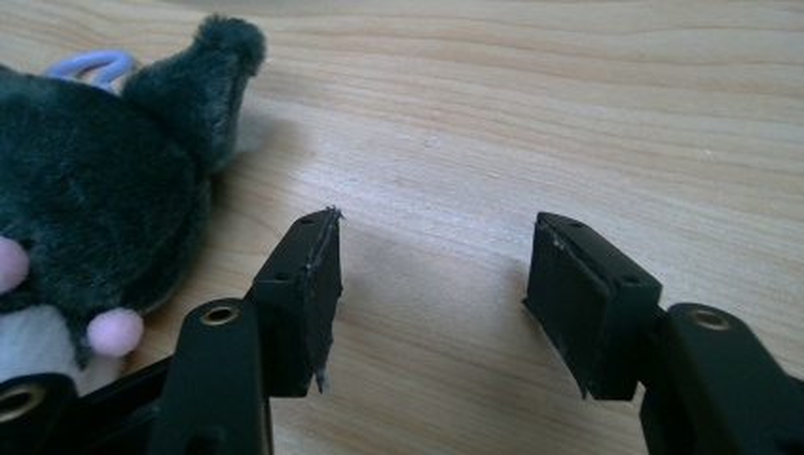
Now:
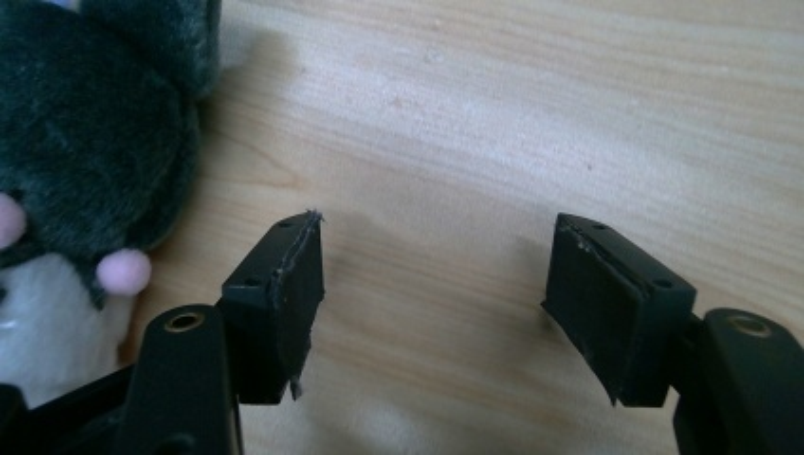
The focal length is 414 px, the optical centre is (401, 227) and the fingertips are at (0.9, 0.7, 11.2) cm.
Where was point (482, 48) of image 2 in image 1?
[478, 134]
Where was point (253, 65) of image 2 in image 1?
[267, 149]
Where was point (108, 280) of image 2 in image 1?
[97, 338]
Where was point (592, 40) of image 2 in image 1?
[580, 128]
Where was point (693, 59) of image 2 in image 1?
[676, 144]
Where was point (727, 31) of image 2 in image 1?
[704, 120]
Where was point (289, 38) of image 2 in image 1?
[301, 127]
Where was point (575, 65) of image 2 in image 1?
[566, 149]
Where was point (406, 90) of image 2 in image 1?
[408, 170]
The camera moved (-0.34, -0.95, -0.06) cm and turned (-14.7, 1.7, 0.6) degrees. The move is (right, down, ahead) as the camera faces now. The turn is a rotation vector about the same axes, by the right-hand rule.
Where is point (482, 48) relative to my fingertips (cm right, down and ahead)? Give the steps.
Match in image 1: (478, 134)
Lens distortion: small
Corrected for the turn = (478, 134) rotated by (14.7, -1.7, -0.6) degrees = (471, 13)
Parallax in y = 13 − 48 = -35 px
Pixels from centre = 13 − 227 = -214 px
Depth = (focal length × move down − pixels from centre × move ahead) ÷ parallax = (414 × (-0.95) − (-214) × (-0.06)) ÷ (-35) = (-393.3 − 12.84) ÷ (-35) = -406.14 ÷ (-35) = 11.6 cm
Right of the camera = (x − centre x) × depth ÷ focal length = (482 − 401) × 11.6 ÷ 414 = 2.3 cm
Down from the camera = (y − centre y) × depth ÷ focal length = (48 − 227) × 11.6 ÷ 414 = -5.0 cm
Offset = (right, down, depth) − fingertips = (2.3, -5.0, 11.6) − (0.9, 0.7, 11.2) = (1.4, -5.7, 0.4) cm
Between the fingers? no
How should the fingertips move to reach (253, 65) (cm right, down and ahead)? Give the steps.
Match in image 1: (267, 149)
Lens distortion: small
Corrected for the turn = (267, 149) rotated by (14.7, -1.7, -0.6) degrees = (239, 31)
Parallax in y = 31 − 65 = -34 px
Pixels from centre = 31 − 227 = -196 px
Depth = (focal length × move down − pixels from centre × move ahead) ÷ parallax = (414 × (-0.95) − (-196) × (-0.06)) ÷ (-34) = (-393.3 − 11.76) ÷ (-34) = -405.06 ÷ (-34) = 11.9 cm
Right of the camera = (x − centre x) × depth ÷ focal length = (253 − 401) × 11.9 ÷ 414 = -4.3 cm
Down from the camera = (y − centre y) × depth ÷ focal length = (65 − 227) × 11.9 ÷ 414 = -4.7 cm
Offset = (right, down, depth) − fingertips = (-4.3, -4.7, 11.9) − (0.9, 0.7, 11.2) = (-5.2, -5.4, 0.7) cm
Between the fingers? no
